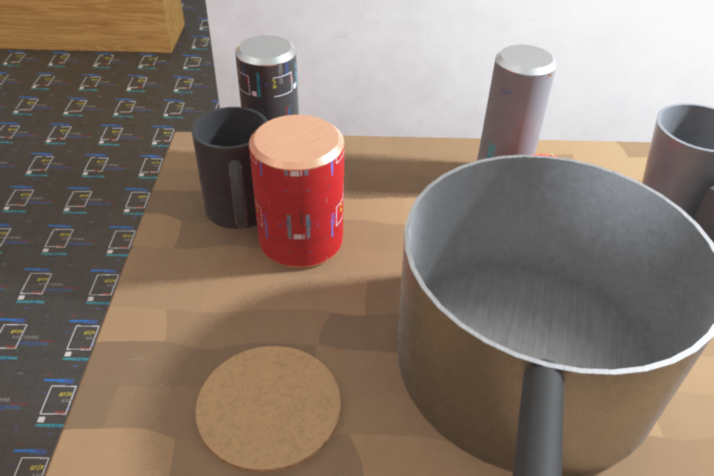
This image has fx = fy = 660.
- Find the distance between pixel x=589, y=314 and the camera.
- 0.525 metres.
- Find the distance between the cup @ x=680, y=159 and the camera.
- 0.559 metres.
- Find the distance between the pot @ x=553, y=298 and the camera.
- 0.537 metres.
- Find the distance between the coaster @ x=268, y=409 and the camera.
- 0.453 metres.
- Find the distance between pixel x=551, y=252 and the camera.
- 0.546 metres.
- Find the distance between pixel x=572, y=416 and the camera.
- 0.376 metres.
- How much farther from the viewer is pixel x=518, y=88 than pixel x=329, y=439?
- 0.124 metres.
